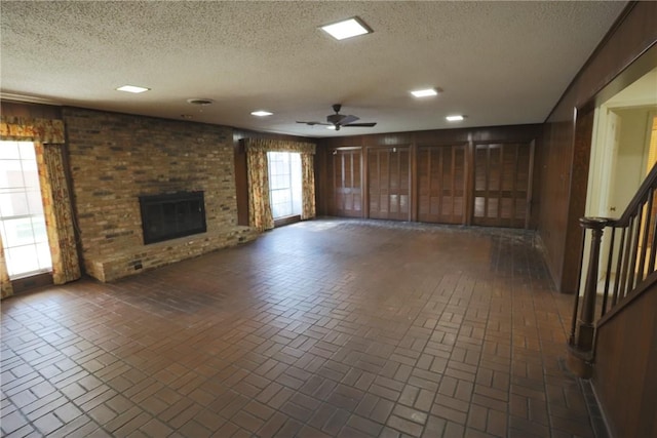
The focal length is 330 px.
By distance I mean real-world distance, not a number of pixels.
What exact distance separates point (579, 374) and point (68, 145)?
235 inches

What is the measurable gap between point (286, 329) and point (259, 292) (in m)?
1.02

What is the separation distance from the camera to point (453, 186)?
7918 millimetres

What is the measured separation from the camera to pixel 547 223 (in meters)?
5.20

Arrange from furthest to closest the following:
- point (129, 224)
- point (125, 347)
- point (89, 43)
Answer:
1. point (129, 224)
2. point (125, 347)
3. point (89, 43)

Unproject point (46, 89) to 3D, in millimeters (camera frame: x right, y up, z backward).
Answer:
(-2968, 1362, -3455)

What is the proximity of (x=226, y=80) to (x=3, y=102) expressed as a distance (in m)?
2.79

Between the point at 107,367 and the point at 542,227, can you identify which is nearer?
the point at 107,367

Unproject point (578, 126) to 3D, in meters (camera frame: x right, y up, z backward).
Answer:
(2.56, 0.95, -3.36)

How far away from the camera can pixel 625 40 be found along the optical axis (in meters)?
1.97

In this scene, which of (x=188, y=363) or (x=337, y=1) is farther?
(x=188, y=363)

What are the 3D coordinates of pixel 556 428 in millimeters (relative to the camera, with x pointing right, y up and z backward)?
(1294, -1186, -1858)

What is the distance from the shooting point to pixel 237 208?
7113 millimetres

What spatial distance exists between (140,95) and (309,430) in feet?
12.7

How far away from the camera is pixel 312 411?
204 centimetres

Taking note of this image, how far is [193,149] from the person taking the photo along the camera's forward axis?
5.99 m

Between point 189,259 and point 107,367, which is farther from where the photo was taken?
point 189,259

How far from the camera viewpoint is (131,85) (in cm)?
334

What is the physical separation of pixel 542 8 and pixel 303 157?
7.29m

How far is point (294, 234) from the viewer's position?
24.0 feet

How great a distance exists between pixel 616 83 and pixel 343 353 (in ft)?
9.32

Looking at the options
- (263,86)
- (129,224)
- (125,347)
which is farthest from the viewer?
(129,224)

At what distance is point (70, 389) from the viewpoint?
2.30 m
